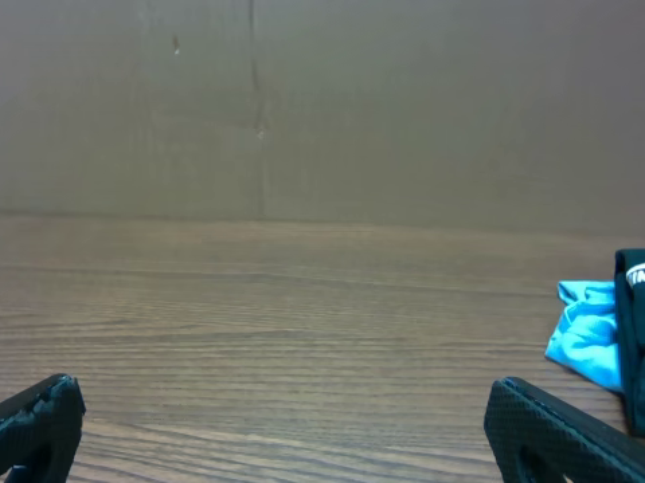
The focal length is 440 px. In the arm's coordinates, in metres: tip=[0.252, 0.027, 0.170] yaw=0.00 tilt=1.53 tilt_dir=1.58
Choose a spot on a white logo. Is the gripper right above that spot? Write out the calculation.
White logo: at (641, 273)
Going straight down, the gripper lands: below the image
Offset right in the image ~ 0.287 m
Offset up in the image ~ 0.236 m
Image right, in the arm's axes = (cos(yaw), sin(yaw)) = (cos(0.00), sin(0.00)) = (1.000, 0.000)
Image up, in the arm's axes = (-sin(yaw), cos(yaw)) = (0.000, 1.000)
Move = offset right * image right + offset up * image up = 0.287 * (1.000, 0.000) + 0.236 * (0.000, 1.000) = (0.287, 0.236) m
Target = tip + move = (0.252, 0.027) + (0.287, 0.236) = (0.539, 0.263) m
Distance to move = sqrt(0.287**2 + 0.236**2) = 0.372 m
Lined up (within 0.02 m)? 0.372 >= 0.02, so no
